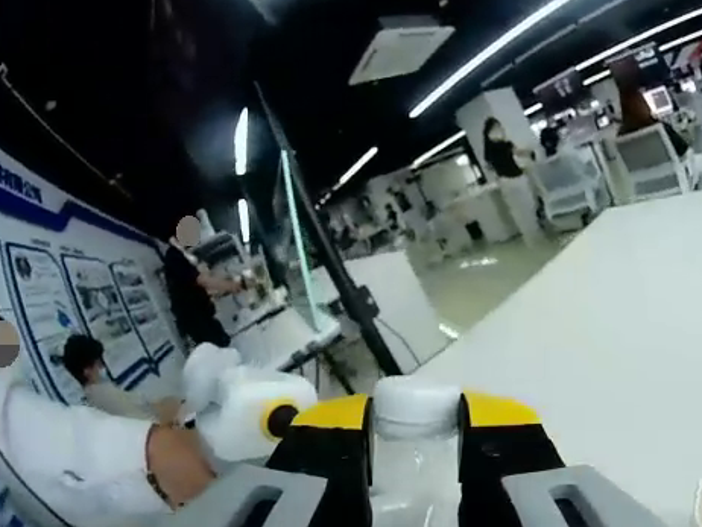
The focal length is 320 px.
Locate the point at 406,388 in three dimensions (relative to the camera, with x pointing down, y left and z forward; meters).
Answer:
(0.045, -0.018, 0.107)

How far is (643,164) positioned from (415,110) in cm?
417.3

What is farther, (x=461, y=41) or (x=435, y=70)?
(x=435, y=70)

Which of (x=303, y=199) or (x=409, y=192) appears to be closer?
(x=303, y=199)

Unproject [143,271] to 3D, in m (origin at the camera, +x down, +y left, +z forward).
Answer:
(0.149, 3.119, 4.069)

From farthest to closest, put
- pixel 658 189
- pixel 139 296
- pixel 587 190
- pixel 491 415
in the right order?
pixel 139 296
pixel 587 190
pixel 658 189
pixel 491 415

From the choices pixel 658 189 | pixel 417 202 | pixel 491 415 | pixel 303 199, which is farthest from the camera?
pixel 417 202

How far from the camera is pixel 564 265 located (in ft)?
1.87

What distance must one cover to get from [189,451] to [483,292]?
2.88 metres

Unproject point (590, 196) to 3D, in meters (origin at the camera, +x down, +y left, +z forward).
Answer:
(-0.537, -1.911, 2.036)

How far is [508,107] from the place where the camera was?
4469mm

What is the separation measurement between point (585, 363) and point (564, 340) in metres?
0.07

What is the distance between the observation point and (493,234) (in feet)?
13.16

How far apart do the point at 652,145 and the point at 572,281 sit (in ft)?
5.67

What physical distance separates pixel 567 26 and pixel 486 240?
3802mm

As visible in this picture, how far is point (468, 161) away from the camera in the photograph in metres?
4.81

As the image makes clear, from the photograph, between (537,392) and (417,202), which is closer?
(537,392)

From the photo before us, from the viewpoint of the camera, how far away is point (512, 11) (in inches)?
100.79

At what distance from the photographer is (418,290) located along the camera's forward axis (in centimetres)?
199.5

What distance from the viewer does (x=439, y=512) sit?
218mm

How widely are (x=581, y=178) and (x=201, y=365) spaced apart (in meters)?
2.79

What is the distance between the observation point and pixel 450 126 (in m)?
5.13

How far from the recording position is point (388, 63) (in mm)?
2884
